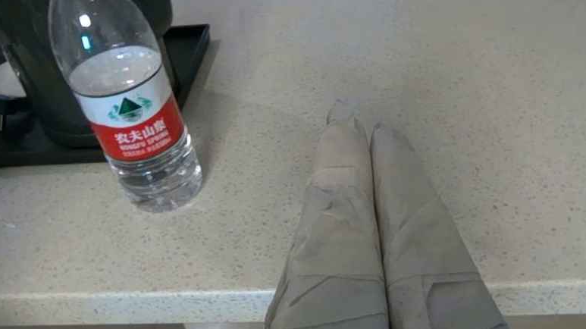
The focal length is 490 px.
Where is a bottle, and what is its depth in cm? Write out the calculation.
Pixel: (99, 32)
Opposite edges: (71, 89), (158, 45)
Size in pixels = √((158 − 71)² + (89 − 45)²) = 97 px
Actual size ≈ 6.2 cm
Distance = focal length × actual size / size in pixels = 490 × 6.2 / 97 = 31.3 cm
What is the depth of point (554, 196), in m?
0.37
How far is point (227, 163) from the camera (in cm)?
42.4
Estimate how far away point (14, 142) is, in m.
0.47
